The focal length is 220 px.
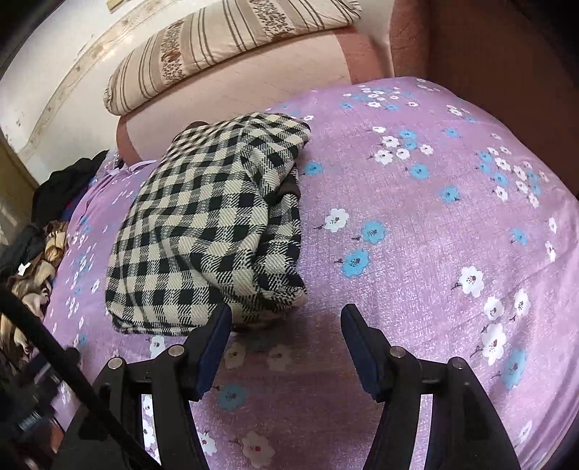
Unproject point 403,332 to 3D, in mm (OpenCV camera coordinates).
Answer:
(74, 53, 120)

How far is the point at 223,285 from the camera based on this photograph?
127 mm

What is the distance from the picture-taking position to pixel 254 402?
0.399ft

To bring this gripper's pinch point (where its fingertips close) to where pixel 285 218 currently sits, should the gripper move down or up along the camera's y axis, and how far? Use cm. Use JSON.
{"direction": "up", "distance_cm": 6.2}

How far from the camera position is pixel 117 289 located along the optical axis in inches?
6.83

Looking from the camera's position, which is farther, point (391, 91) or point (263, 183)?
point (391, 91)

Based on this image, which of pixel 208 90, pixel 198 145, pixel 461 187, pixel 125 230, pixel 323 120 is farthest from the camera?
pixel 208 90

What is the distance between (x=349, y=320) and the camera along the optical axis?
0.099 metres

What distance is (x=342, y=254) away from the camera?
0.561 ft

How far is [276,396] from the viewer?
0.121 meters

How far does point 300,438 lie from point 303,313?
0.089 metres

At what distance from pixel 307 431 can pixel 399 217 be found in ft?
0.578

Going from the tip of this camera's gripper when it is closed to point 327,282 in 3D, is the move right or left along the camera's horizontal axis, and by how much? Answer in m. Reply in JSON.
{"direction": "right", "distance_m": 0.030}

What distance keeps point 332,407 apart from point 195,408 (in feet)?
0.333

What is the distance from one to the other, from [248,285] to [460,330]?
13.7 cm

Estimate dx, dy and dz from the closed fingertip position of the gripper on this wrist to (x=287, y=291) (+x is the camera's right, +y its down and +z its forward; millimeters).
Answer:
(0, -11, 3)

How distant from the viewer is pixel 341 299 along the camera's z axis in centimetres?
15.0

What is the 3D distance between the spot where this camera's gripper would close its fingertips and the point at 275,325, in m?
0.032

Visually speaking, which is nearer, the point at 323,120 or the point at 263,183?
the point at 263,183

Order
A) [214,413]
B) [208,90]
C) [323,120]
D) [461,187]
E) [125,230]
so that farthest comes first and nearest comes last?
[208,90]
[323,120]
[125,230]
[461,187]
[214,413]

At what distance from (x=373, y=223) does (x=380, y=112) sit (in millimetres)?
235

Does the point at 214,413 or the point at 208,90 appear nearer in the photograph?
the point at 214,413

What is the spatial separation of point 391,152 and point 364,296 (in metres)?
0.177

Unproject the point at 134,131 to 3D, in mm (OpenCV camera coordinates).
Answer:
(-439, -337, 464)

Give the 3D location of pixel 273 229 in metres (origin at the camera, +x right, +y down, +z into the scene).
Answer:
(-0.010, -0.015, 0.176)

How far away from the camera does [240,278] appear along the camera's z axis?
0.121 m

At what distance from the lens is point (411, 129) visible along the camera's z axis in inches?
9.31
